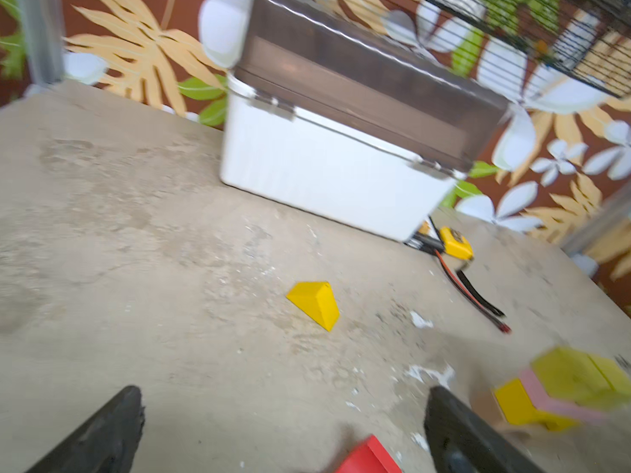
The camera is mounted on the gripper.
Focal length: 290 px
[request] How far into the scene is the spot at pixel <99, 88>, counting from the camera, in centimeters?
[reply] 45.9
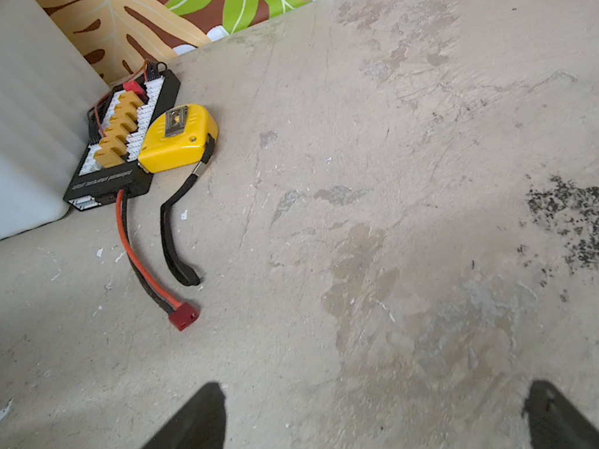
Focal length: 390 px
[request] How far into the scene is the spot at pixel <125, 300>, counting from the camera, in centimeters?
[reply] 30.6
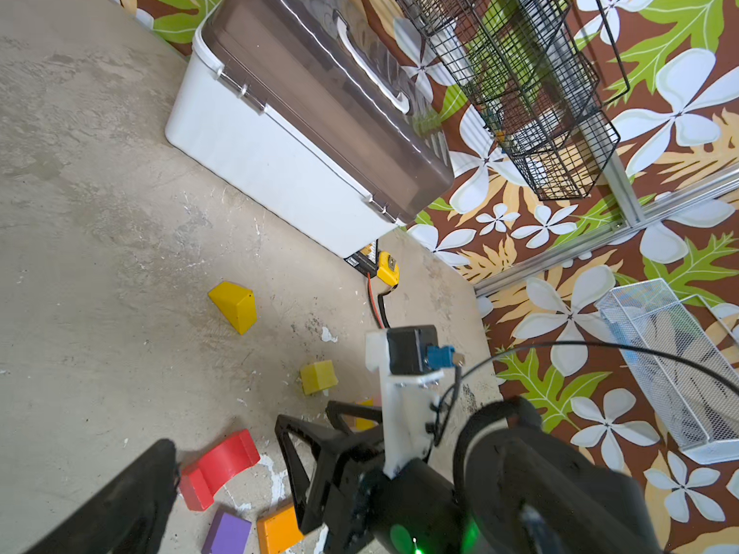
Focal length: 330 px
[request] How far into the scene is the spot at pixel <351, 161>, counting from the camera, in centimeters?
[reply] 40.2
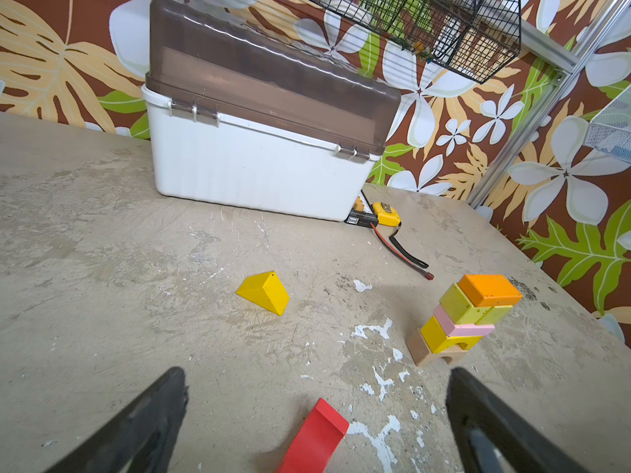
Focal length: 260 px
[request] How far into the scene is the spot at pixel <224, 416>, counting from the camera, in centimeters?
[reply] 21.6
